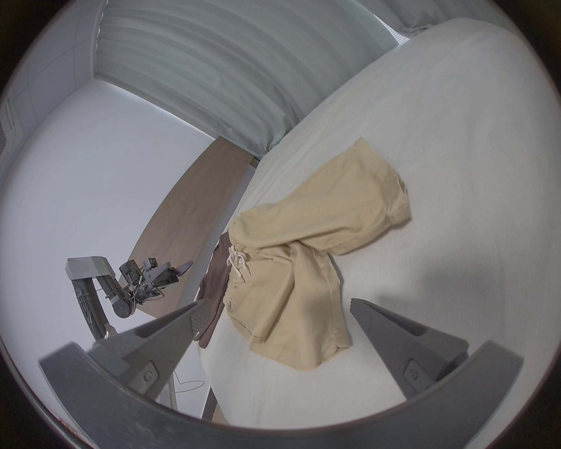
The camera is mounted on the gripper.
Estimate depth: the spot at pixel (255, 239). No need to be exact. 13 in
What is the distance between the camera and the spot at pixel (304, 165)? No need to be exact. 18 in
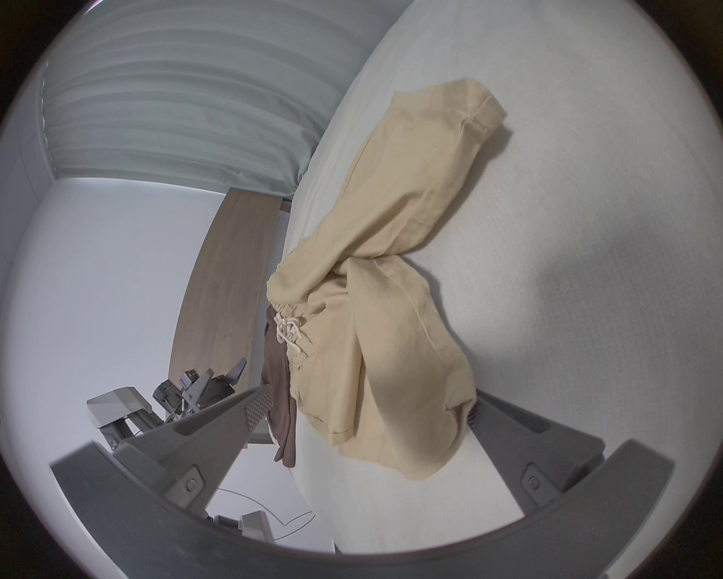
Estimate depth: the spot at pixel (279, 222). No need to be exact. 48 in
What is the distance between the camera and the spot at pixel (475, 373)? No need to be exact. 3 in
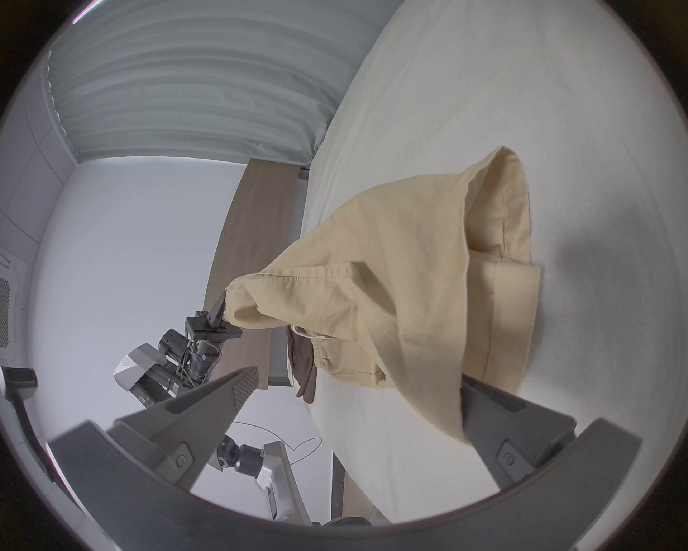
Estimate depth: the spot at pixel (360, 392). No need to be exact. 10 in
What is the distance between the camera and the spot at pixel (316, 211)? No need to be exact. 29 in
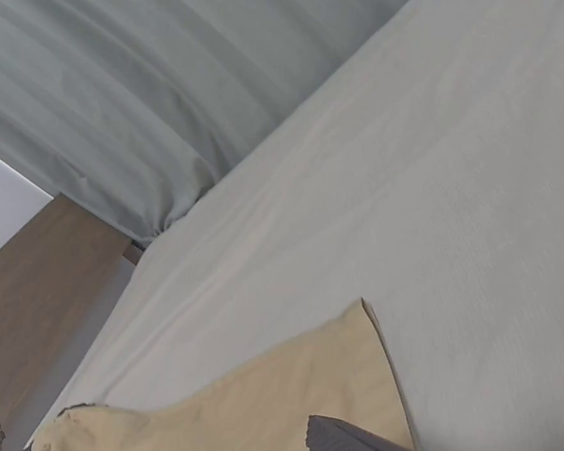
Estimate depth: the spot at pixel (184, 128). No need to be exact. 42 in
What is the distance between the camera and the spot at pixel (198, 148)? No need to be exact. 43 in
